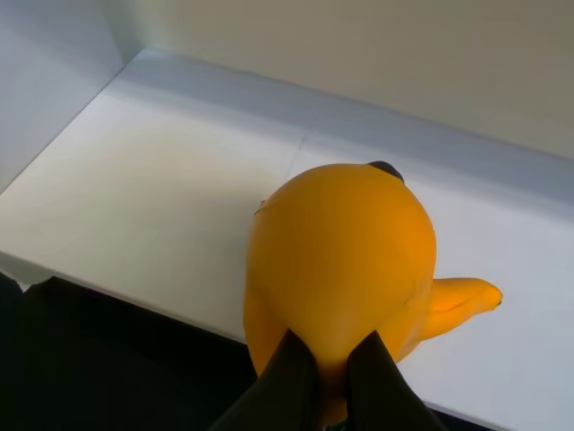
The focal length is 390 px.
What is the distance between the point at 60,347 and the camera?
11.37 inches

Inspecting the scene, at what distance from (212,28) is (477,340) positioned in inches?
11.20

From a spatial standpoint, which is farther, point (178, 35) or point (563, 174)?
point (178, 35)

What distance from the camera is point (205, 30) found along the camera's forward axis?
308 mm

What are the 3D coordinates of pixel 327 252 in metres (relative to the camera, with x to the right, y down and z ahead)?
(0.010, 0.009, 0.092)

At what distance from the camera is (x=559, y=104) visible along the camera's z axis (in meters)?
0.247

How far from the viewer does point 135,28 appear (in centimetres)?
32.3

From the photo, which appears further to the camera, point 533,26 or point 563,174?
point 563,174

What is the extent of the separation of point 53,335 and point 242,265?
17.3 cm

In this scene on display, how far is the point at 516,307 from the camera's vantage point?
21.1 centimetres

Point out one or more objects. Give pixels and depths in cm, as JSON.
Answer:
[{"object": "orange toy duck", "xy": [347, 269], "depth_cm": 8.9}]

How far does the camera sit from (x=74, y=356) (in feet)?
0.936

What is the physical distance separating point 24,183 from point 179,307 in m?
0.139

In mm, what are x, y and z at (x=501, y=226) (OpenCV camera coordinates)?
(139, 7, 242)

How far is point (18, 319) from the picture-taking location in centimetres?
30.1

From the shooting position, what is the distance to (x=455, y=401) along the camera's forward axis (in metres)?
0.183

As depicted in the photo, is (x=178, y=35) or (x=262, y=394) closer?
(x=262, y=394)

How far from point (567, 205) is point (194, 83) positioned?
291 mm
